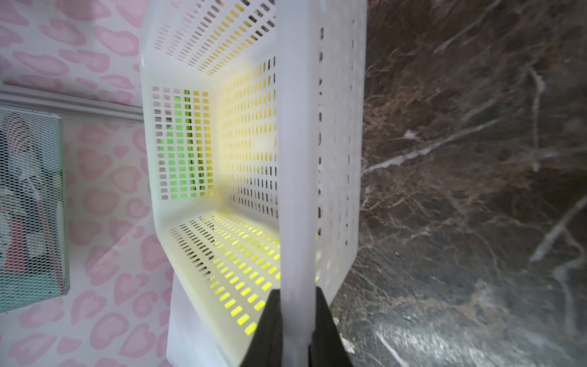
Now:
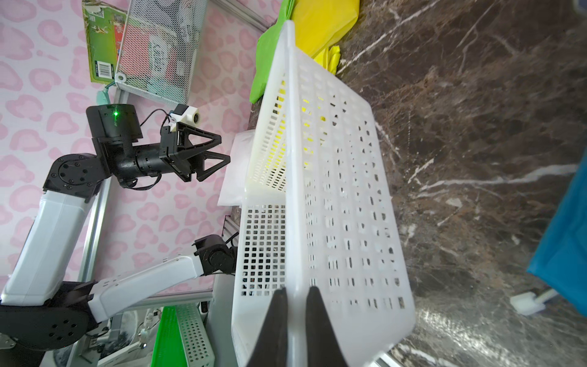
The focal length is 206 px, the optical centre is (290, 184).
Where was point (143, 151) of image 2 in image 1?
moved
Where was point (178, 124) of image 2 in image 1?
out of view
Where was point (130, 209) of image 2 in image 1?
out of view
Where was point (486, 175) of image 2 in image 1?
out of view
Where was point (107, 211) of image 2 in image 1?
out of view
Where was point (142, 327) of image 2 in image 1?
out of view
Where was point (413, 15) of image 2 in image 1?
[390, 162]
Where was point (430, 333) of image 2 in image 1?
out of view
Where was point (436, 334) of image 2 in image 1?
out of view
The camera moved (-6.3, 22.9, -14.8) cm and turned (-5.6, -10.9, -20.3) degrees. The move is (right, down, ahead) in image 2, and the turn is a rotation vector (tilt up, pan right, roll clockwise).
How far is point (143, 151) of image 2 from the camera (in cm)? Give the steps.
In image 1: it moved, so can't triangulate
Estimated depth ≈ 38.0 cm
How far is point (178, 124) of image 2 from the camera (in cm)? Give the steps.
In image 1: out of view, so can't triangulate
Estimated depth ≈ 37.0 cm
